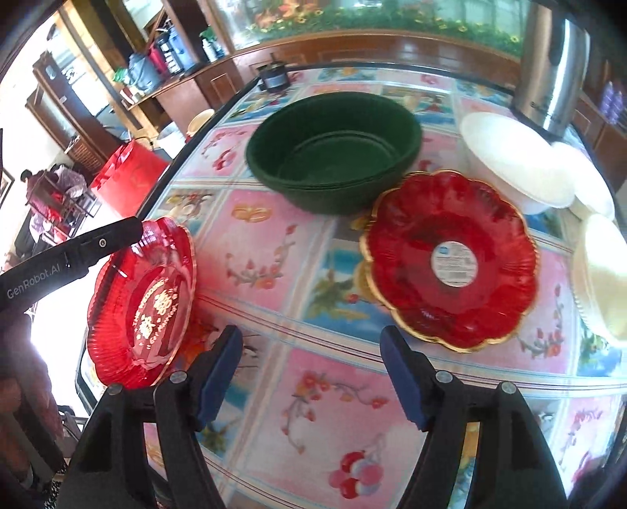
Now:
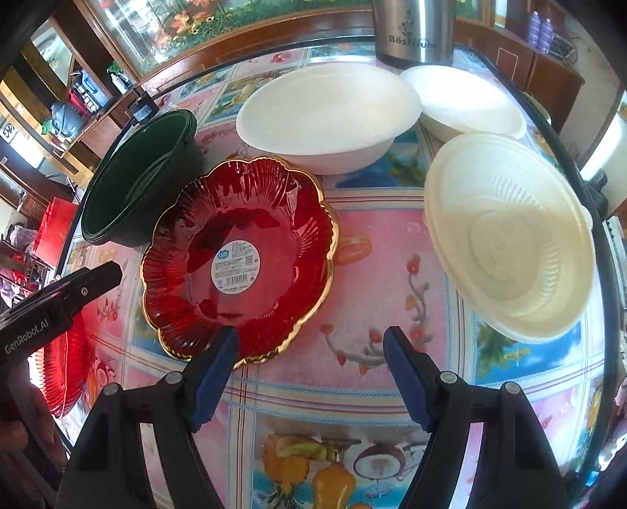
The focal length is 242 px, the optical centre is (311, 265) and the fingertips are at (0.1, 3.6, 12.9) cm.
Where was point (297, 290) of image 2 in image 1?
[511, 297]
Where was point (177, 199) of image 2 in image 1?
[401, 186]
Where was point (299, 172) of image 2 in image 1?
[510, 204]
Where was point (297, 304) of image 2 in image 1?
[513, 307]
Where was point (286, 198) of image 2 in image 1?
[508, 222]
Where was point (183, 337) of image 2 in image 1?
[417, 319]
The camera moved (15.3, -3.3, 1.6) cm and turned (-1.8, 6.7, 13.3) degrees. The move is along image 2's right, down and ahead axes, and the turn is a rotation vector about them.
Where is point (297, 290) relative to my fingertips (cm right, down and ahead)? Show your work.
Same point in image 1: (511, 297)
Lens distortion: too large to triangulate
Depth by eye ~ 15.1 cm
Right of the camera = (x - centre x) * depth / focal length = (297 - 311) * 15.1 / 242 = -0.9 cm
Down from the camera = (y - centre y) * depth / focal length = (290 - 265) * 15.1 / 242 = 1.6 cm
From the fingertips = (right, down, depth) - fingertips = (-0.9, 1.6, 15.1) - (0.1, 3.6, 12.9) = (-1.0, -2.0, 2.2) cm
Is that point where the fingertips would close? no
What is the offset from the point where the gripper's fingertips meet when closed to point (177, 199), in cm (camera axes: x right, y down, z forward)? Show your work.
Same point in image 1: (401, 186)
Lens distortion: too large to triangulate
Depth by eye ~ 17.7 cm
Right of the camera ~ -11.3 cm
Down from the camera ~ -5.6 cm
From the fingertips = (right, down, depth) - fingertips = (-11.3, -5.6, 17.7) - (0.1, 3.6, 12.9) = (-11.4, -9.2, 4.8) cm
Is that point where the fingertips would close? no
